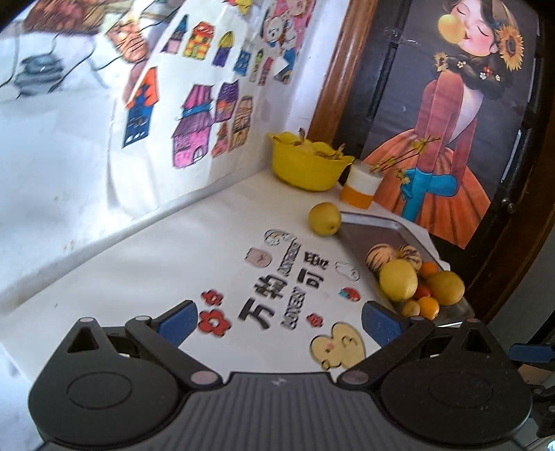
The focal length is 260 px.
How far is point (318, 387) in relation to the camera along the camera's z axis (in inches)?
2.19

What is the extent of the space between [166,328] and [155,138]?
0.719 feet

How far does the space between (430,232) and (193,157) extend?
3.092ft

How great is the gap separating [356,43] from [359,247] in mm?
556

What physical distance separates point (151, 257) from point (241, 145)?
0.956 feet

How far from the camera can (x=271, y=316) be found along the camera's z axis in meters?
0.25

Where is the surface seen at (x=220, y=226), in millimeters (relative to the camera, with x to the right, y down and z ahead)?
(-82, -19, 353)

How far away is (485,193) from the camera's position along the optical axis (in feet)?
2.52

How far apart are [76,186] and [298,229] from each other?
0.33m

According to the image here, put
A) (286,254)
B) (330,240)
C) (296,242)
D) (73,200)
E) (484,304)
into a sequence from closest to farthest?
(73,200)
(286,254)
(296,242)
(330,240)
(484,304)

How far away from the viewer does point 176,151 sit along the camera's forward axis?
281 mm

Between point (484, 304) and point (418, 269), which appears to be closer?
point (418, 269)

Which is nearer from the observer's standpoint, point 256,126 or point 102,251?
point 102,251

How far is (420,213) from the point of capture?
0.89 meters

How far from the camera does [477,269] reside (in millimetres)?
903

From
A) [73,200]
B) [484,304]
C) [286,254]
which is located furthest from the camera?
[484,304]

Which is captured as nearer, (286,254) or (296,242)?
(286,254)

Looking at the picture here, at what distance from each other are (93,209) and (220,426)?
23.6cm

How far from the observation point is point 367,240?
1.506 ft

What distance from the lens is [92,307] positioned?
0.16m

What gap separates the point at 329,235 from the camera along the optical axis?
16.42 inches

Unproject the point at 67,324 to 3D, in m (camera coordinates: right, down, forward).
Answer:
(-0.152, 0.060, 0.130)

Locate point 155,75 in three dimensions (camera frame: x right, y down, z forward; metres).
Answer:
(-0.119, -0.158, 0.189)
